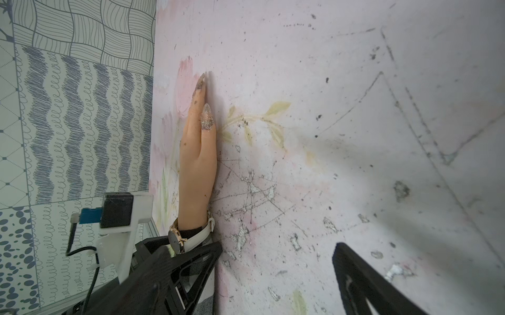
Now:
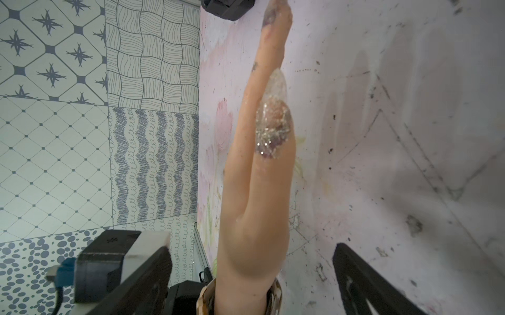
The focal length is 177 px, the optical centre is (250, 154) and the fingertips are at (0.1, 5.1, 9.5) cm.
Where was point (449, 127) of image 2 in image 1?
[452, 91]
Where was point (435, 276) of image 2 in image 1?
[415, 236]
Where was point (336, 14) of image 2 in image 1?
out of view
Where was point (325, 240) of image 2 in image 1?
[303, 210]
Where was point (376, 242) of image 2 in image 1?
[359, 209]
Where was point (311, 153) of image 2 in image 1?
[295, 120]
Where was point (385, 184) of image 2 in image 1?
[376, 151]
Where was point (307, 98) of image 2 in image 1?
[297, 57]
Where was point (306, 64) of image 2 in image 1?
[299, 17]
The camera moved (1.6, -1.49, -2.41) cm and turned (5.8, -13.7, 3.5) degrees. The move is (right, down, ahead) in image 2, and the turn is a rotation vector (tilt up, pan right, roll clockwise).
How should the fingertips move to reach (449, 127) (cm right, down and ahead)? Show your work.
In image 1: (452, 91)
Lens distortion: small
With the camera's turn undone = (452, 91) rotated by (-5.8, 13.7, -3.5) degrees = (568, 72)
Parallax in x = 568 - 449 = 119 px
Pixels from centre = 568 - 250 = 318 px
Depth = (focal length * move right - pixels from centre * move ahead) / parallax = (177 * 1.6 - 318 * (-2.41)) / 119 = (283.2 - (-766.38)) / 119 = 1049.58 / 119 = 8.8 cm
Right of the camera ~ 10.0 cm
Down from the camera ~ -1.2 cm
Offset = (right, down, depth) - fingertips = (10.0, -1.2, 8.8) - (0.1, 5.1, 9.5) = (9.9, -6.3, -0.7) cm
Would the fingertips close on that exact spot? no
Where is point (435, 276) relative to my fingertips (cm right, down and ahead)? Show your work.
In image 1: (415, 236)
Lens distortion: small
With the camera's turn undone = (415, 236) rotated by (-5.8, 13.7, -3.5) degrees = (545, 277)
Parallax in x = 545 - 435 = 110 px
Pixels from centre = 545 - 250 = 295 px
Depth = (focal length * move right - pixels from centre * move ahead) / parallax = (177 * 1.6 - 295 * (-2.41)) / 110 = (283.2 - (-710.95)) / 110 = 994.15 / 110 = 9.0 cm
Right of the camera ~ 9.5 cm
Down from the camera ~ 5.8 cm
Offset = (right, down, depth) - fingertips = (9.5, 5.8, 9.0) - (0.1, 5.1, 9.5) = (9.4, 0.7, -0.5) cm
Would the fingertips close on that exact spot? no
